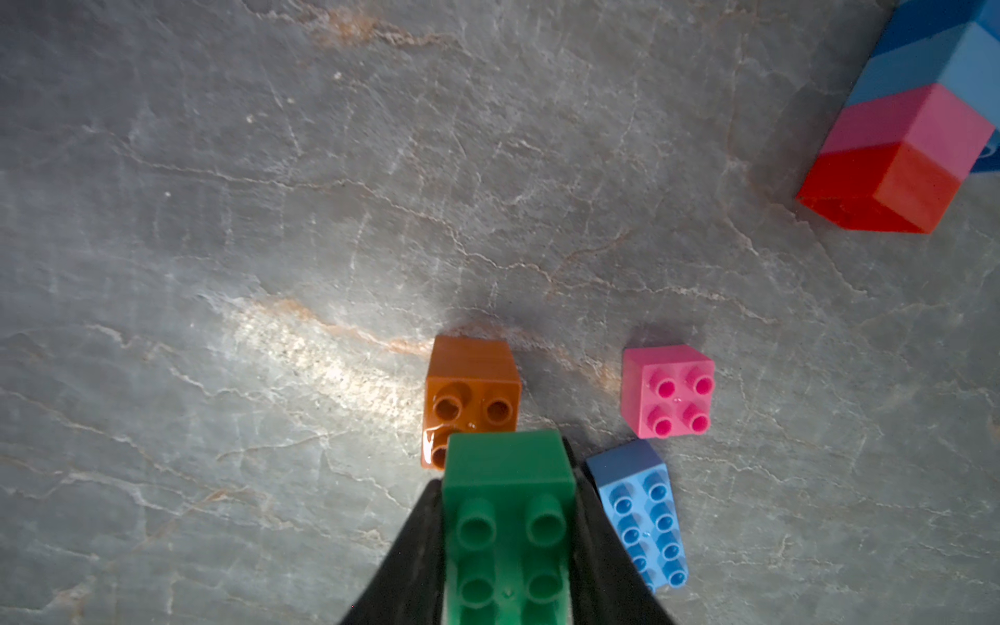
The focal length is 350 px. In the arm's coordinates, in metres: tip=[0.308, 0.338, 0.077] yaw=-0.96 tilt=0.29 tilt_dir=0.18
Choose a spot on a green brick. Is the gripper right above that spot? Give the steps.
Green brick: at (508, 489)
Going straight down, the gripper lands at: (505, 503)
Error right in the image ≈ -0.001 m
Error up in the image ≈ 0.014 m
Image right, in the arm's axes = (cos(yaw), sin(yaw)) = (cos(-0.96), sin(-0.96)) = (0.574, -0.819)
Image up, in the arm's axes = (-sin(yaw), cos(yaw)) = (0.819, 0.574)
Move = error right * image right + error up * image up = -0.001 * (0.574, -0.819) + 0.014 * (0.819, 0.574) = (0.011, 0.009) m
Goal = tip + move = (0.308, 0.338) + (0.011, 0.009) = (0.319, 0.347) m
Distance to move = sqrt(0.011^2 + 0.009^2) = 0.014 m
Lined up (within 0.02 m)? 0.014 < 0.02, so yes
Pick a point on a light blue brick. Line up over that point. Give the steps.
Light blue brick: at (626, 470)
Going straight down, the gripper lands at: (505, 503)
Error right in the image ≈ 0.062 m
Error up in the image ≈ -0.030 m (measured in the arm's xy plane; from this camera angle, the point appears above the landing spot)
Image right, in the arm's axes = (cos(yaw), sin(yaw)) = (cos(-0.96), sin(-0.96)) = (0.574, -0.819)
Image up, in the arm's axes = (-sin(yaw), cos(yaw)) = (0.819, 0.574)
Move = error right * image right + error up * image up = 0.062 * (0.574, -0.819) + (-0.030) * (0.819, 0.574) = (0.011, -0.068) m
Goal = tip + move = (0.308, 0.338) + (0.011, -0.068) = (0.319, 0.270) m
Distance to move = sqrt(0.011^2 + (-0.068)^2) = 0.069 m
Lined up to begin with (within 0.02 m)? 0.069 >= 0.02, so no
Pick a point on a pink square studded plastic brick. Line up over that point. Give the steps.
Pink square studded plastic brick: at (668, 376)
Going straight down, the gripper lands at: (505, 503)
Error right in the image ≈ 0.071 m
Error up in the image ≈ 0.015 m
Image right, in the arm's axes = (cos(yaw), sin(yaw)) = (cos(-0.96), sin(-0.96)) = (0.574, -0.819)
Image up, in the arm's axes = (-sin(yaw), cos(yaw)) = (0.819, 0.574)
Move = error right * image right + error up * image up = 0.071 * (0.574, -0.819) + 0.015 * (0.819, 0.574) = (0.053, -0.050) m
Goal = tip + move = (0.308, 0.338) + (0.053, -0.050) = (0.361, 0.288) m
Distance to move = sqrt(0.053^2 + (-0.050)^2) = 0.073 m
Lined up to begin with (within 0.02 m)? 0.073 >= 0.02, so no
